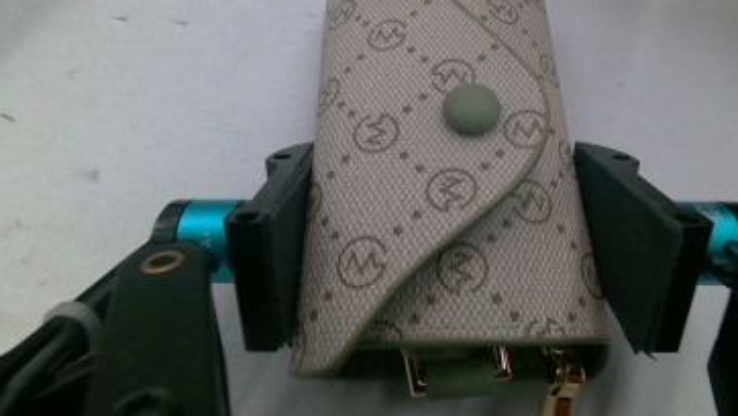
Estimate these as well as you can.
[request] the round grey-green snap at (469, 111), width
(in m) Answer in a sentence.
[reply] The physical width of the round grey-green snap at (469, 111) comes out to 0.010 meters.
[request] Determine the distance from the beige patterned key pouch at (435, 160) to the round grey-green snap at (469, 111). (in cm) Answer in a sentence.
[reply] The real-world distance between the beige patterned key pouch at (435, 160) and the round grey-green snap at (469, 111) is approximately 1.1 centimeters.
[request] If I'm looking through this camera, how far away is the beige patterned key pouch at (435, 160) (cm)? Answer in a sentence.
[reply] From where the picture was taken, the beige patterned key pouch at (435, 160) is about 7.9 centimeters away.
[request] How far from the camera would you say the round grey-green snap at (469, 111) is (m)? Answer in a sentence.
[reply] Relative to the camera, the round grey-green snap at (469, 111) sits at a depth of 0.079 meters.
